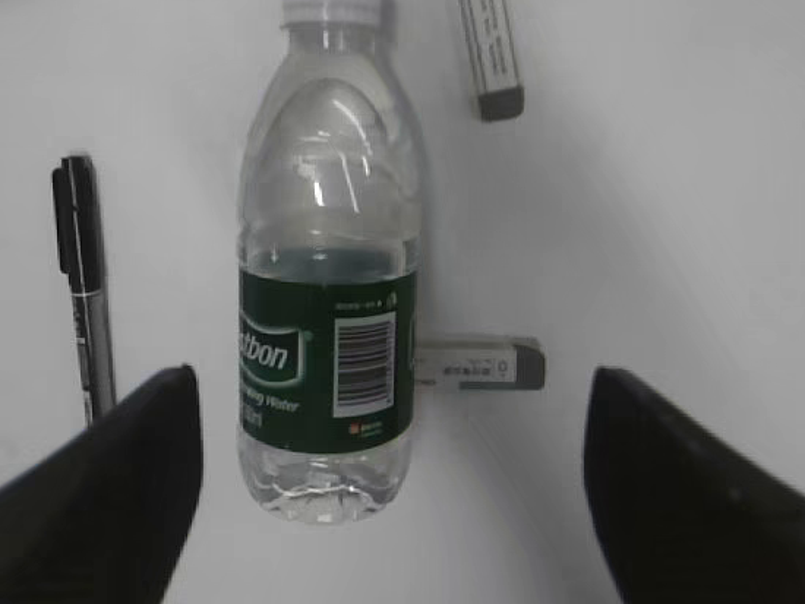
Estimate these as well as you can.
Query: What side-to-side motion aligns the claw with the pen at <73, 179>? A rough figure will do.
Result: 0.11 metres to the left
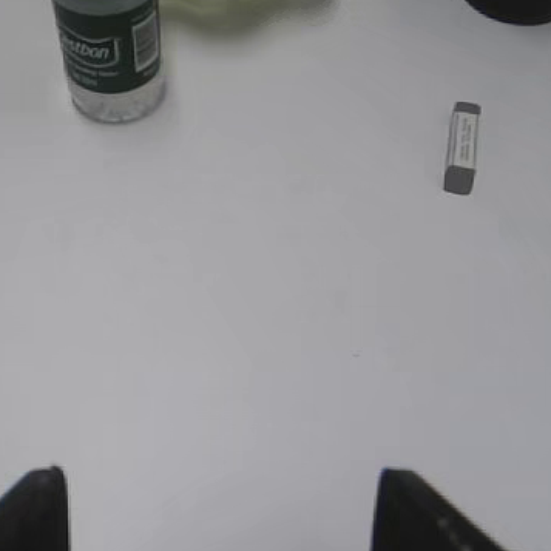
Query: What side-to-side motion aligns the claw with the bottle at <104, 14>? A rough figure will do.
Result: 0.06 metres to the left
